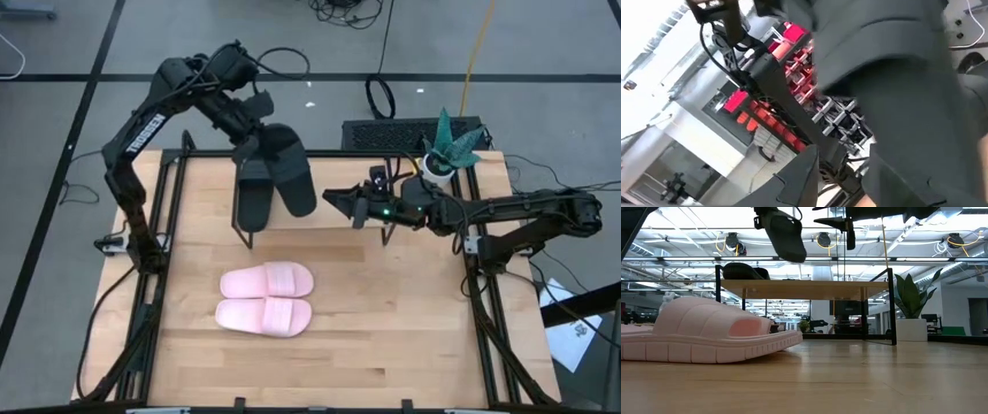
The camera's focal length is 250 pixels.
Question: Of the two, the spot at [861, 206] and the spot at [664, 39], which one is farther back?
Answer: the spot at [664, 39]

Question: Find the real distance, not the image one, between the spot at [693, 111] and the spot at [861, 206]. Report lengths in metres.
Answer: ~4.33 m

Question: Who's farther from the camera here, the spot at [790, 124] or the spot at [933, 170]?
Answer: the spot at [790, 124]

